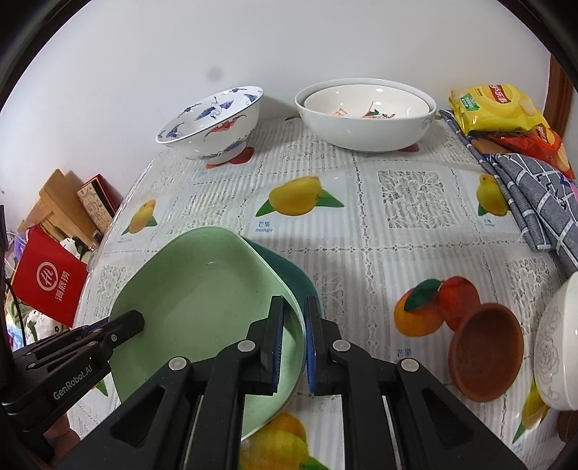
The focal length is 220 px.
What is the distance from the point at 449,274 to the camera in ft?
0.52

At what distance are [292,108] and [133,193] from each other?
13.54 inches

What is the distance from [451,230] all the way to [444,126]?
0.822 feet

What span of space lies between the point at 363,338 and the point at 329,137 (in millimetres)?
221

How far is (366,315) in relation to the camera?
0.514ft

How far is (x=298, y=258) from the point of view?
0.642 feet

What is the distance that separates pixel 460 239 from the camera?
171 millimetres

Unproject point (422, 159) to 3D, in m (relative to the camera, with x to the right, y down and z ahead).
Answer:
(0.168, -0.113, 0.240)

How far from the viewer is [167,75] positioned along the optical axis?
286mm

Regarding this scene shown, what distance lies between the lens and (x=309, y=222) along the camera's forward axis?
0.21 meters

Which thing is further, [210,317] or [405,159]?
[405,159]

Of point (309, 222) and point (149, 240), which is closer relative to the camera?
point (309, 222)

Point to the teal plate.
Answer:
[289, 271]

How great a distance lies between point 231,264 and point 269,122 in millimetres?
323

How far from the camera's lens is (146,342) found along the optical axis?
141 mm

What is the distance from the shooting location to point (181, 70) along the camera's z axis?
0.930 ft

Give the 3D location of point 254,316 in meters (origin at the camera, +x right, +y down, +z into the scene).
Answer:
(-0.026, 0.047, 0.143)

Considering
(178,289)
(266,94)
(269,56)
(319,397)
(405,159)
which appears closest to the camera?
(319,397)
